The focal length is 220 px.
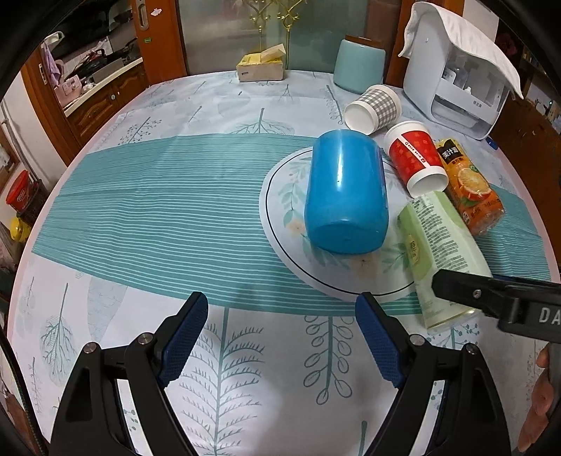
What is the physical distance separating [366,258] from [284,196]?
100mm

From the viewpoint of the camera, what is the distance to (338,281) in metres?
0.171

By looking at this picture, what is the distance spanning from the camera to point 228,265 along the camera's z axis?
0.178 meters

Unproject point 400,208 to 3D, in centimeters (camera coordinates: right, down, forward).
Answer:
(13.5, -3.3, 21.0)

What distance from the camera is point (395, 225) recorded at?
200 millimetres

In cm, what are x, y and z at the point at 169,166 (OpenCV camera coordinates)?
(-14.1, -9.2, 24.2)

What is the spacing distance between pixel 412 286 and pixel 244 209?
0.576ft

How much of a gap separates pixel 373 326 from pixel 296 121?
0.301 m

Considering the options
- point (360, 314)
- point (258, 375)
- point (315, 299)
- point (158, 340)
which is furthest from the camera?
point (315, 299)

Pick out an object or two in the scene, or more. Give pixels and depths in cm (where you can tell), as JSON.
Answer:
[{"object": "teal canister", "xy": [359, 68], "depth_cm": 32.4}, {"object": "tissue box", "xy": [261, 65], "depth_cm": 35.9}, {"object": "blue cup", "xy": [345, 196], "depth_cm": 14.6}, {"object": "white appliance", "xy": [459, 70]}, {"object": "placemat", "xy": [280, 196], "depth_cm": 21.5}]

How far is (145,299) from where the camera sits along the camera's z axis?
158 mm

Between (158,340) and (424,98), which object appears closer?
(158,340)

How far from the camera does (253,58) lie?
1.232ft

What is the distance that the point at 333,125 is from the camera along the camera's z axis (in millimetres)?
291

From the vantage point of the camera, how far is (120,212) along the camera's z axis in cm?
20.6

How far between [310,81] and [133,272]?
499 mm

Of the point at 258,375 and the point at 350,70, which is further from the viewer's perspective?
the point at 350,70

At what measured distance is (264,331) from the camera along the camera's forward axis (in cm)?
15.1
